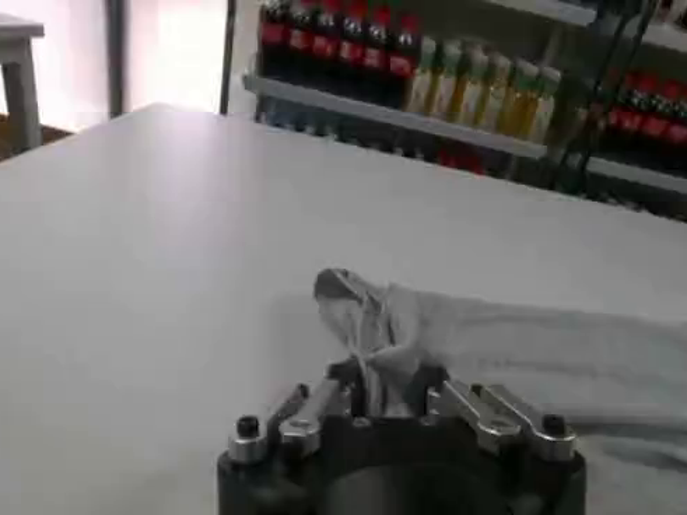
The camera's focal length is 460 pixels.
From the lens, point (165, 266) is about twenty-eight centimetres away.
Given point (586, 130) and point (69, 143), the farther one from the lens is point (586, 130).
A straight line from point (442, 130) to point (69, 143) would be one hundred six centimetres long.
